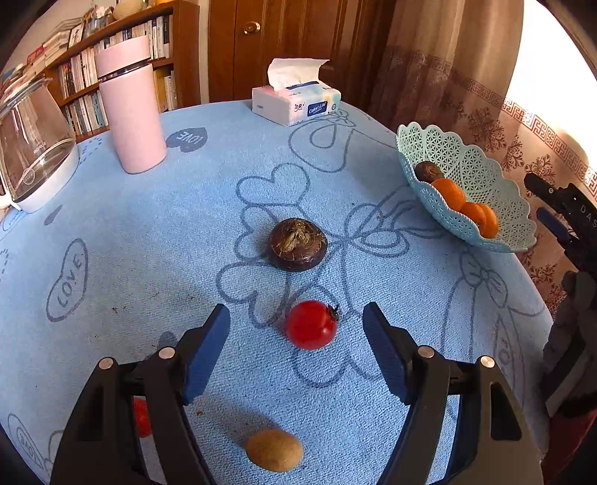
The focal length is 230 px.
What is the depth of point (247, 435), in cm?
9.3
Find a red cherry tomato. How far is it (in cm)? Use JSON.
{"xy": [311, 325], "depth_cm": 11.9}
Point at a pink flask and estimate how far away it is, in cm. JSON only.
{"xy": [130, 108], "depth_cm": 16.0}
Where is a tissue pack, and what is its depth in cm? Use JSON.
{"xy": [296, 99], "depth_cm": 28.3}
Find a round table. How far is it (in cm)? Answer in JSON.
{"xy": [156, 231], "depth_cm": 16.9}
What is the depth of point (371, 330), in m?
0.099
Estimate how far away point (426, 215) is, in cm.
22.2
